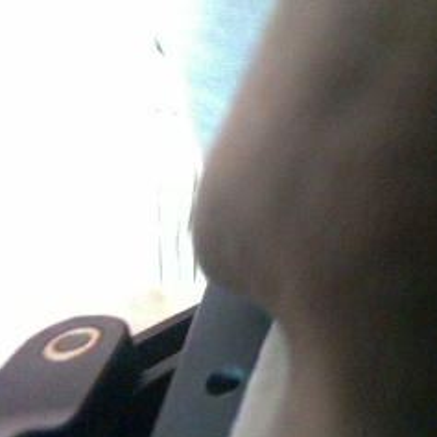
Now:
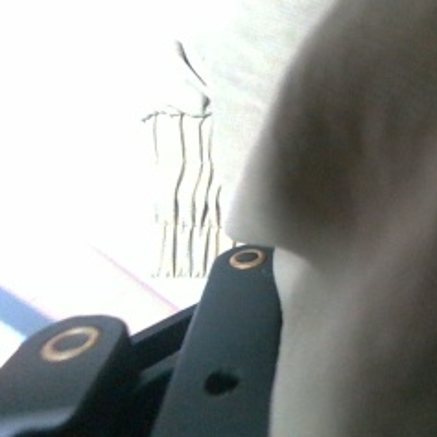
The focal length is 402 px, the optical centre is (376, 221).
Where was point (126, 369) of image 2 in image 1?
on the gripper
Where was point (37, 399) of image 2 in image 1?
on the gripper
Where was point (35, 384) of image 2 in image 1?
on the gripper
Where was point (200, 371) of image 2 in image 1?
on the gripper
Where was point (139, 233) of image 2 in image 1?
out of view
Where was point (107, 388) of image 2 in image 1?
on the gripper
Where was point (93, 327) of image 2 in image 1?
on the gripper
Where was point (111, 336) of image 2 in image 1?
on the gripper
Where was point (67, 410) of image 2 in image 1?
on the gripper
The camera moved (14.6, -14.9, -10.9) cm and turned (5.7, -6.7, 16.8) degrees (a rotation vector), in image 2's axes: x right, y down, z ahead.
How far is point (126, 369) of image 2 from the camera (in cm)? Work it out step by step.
Match in image 1: it moves with the camera, so can't triangulate
Depth by eye ≈ 6.0 cm
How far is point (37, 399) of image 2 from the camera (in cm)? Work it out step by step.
Match in image 1: it moves with the camera, so can't triangulate
Depth by eye ≈ 5.0 cm
